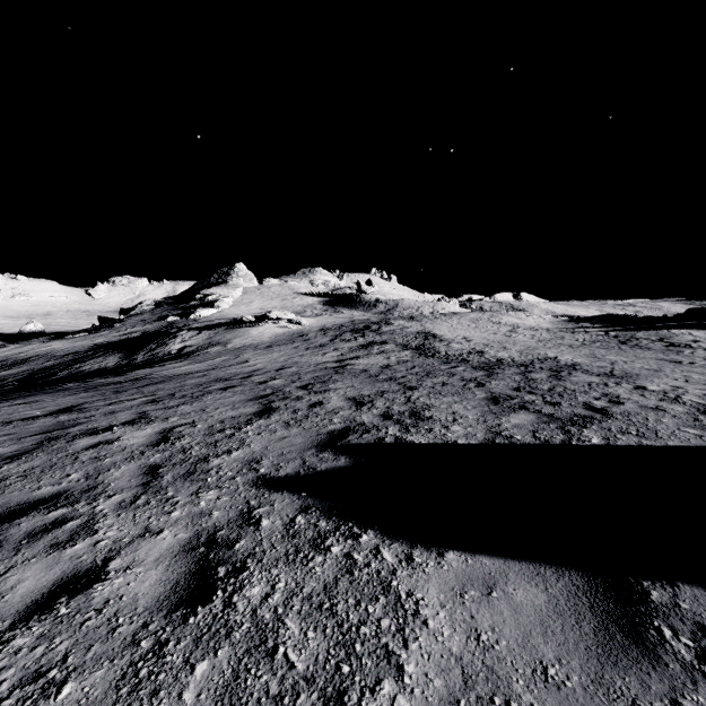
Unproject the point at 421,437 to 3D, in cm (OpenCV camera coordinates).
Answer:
(113, 139, 591)

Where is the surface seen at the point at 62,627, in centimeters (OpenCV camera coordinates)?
(-199, 188, 247)

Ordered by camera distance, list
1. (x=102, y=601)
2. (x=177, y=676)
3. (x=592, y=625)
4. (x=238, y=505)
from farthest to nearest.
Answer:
(x=238, y=505)
(x=102, y=601)
(x=592, y=625)
(x=177, y=676)

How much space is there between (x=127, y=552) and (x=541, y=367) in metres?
14.1

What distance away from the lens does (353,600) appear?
2.59 metres

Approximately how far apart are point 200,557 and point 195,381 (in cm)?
1142

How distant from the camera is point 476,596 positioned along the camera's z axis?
8.41 feet

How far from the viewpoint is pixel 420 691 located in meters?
1.94

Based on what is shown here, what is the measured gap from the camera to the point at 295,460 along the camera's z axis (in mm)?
5203

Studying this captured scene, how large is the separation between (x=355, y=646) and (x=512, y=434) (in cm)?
453

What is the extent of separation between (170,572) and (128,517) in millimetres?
1241

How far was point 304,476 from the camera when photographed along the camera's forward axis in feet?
15.3

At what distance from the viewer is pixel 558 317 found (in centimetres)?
4197

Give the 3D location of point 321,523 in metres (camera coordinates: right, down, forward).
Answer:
(-0.31, 1.69, 3.58)

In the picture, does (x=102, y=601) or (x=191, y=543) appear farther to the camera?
(x=191, y=543)

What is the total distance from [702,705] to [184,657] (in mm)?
2802

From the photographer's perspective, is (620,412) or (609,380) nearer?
(620,412)

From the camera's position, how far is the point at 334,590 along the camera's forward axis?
269cm

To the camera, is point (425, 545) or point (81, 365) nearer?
point (425, 545)

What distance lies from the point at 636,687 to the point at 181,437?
6.46 m

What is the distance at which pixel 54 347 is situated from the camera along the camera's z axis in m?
40.8

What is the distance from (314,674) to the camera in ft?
6.76

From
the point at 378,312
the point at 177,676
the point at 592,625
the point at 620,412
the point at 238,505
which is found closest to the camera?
the point at 177,676
